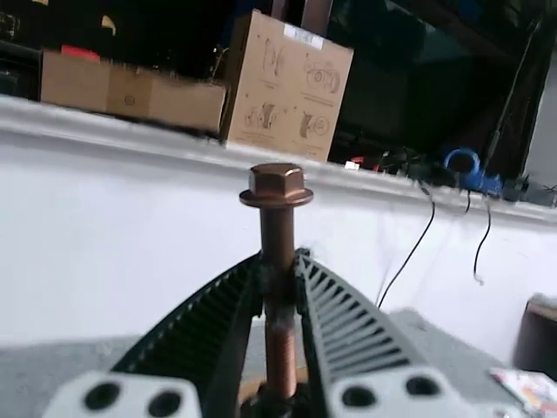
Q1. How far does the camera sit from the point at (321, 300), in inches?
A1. 4 inches or so.

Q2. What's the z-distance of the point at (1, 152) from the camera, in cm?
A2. Its depth is about 39 centimetres.

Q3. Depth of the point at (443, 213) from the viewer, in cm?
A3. 79 centimetres or so.

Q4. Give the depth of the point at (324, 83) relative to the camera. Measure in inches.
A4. About 23 inches.

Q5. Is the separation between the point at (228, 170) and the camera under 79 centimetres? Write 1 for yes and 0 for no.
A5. 1

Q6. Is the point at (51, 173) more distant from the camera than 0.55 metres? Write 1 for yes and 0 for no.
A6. 0

